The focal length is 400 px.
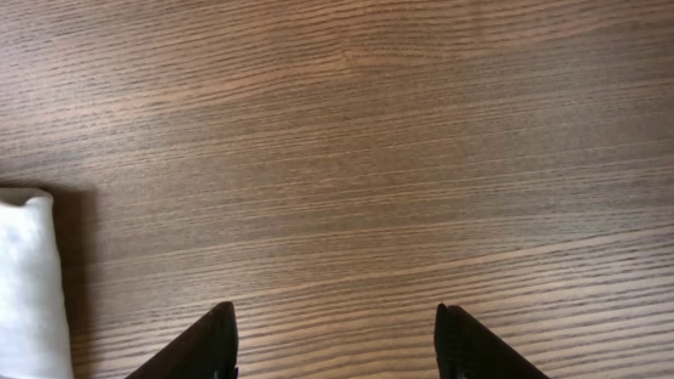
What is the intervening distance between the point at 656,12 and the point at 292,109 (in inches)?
8.12

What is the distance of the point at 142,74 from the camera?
221mm

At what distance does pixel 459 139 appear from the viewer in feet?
0.74

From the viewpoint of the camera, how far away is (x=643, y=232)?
235 millimetres

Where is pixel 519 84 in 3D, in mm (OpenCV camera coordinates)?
(102, -59, 217)

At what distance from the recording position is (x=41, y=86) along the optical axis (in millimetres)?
224

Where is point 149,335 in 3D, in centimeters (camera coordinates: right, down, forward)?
(-12.2, 9.6, 26.1)

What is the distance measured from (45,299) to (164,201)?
0.09 metres

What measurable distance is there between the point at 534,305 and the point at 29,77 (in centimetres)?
33.1

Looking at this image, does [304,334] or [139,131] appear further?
[304,334]

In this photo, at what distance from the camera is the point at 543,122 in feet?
0.72

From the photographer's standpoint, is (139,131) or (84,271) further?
(84,271)

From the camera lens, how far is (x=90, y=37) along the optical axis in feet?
0.71

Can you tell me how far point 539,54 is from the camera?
0.21 meters

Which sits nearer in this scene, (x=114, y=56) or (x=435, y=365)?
(x=114, y=56)

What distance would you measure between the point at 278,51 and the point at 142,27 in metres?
0.08

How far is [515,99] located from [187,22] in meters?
0.19

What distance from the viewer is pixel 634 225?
0.769ft

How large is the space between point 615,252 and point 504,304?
0.07 meters

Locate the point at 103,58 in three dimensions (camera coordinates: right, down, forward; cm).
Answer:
(-13.1, -7.3, 22.0)

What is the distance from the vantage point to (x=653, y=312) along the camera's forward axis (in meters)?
0.25
